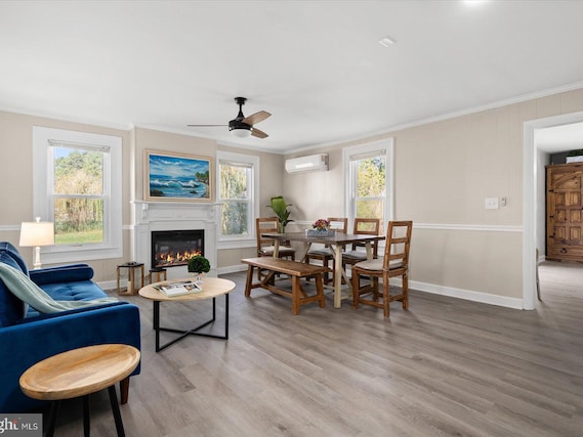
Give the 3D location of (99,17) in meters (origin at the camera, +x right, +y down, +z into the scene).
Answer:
(-1.31, -1.37, 2.31)

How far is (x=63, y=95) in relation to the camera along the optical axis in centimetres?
382

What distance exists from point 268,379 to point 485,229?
3.28 metres

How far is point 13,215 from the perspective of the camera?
4.26m

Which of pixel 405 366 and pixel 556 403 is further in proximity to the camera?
pixel 405 366

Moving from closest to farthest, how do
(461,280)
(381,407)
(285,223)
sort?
1. (381,407)
2. (461,280)
3. (285,223)

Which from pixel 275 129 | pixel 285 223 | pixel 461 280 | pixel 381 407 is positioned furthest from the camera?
pixel 285 223

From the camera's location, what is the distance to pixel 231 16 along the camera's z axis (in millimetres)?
2288

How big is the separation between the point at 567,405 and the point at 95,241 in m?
5.36

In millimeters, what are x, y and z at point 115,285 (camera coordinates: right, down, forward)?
(-2565, 972, 4925)

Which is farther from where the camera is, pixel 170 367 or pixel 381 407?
pixel 170 367

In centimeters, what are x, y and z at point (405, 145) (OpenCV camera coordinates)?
(169, -108, 492)

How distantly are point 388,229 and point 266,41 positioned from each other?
2133 millimetres

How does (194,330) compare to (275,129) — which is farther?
(275,129)

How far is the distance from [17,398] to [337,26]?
2.88m

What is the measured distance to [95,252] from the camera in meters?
4.81

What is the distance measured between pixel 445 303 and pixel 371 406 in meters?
2.56

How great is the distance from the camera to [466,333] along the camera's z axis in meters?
3.05

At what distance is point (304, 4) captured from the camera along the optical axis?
7.01ft

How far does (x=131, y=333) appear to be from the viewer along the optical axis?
1.99 m

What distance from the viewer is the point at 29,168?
4327mm

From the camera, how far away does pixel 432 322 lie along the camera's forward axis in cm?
334

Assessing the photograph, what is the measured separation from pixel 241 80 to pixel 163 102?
1.24 metres
